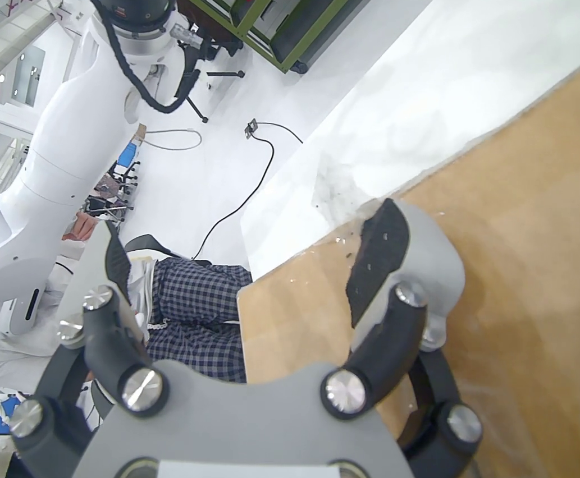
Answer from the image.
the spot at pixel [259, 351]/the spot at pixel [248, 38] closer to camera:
the spot at pixel [259, 351]
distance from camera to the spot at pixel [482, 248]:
10 centimeters
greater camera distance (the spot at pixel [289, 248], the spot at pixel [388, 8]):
the spot at pixel [388, 8]
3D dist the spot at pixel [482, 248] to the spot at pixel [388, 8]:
145 centimeters
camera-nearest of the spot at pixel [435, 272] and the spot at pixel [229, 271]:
the spot at pixel [435, 272]
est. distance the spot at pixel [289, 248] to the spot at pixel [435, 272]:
33 centimeters
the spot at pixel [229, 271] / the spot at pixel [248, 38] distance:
113 centimeters
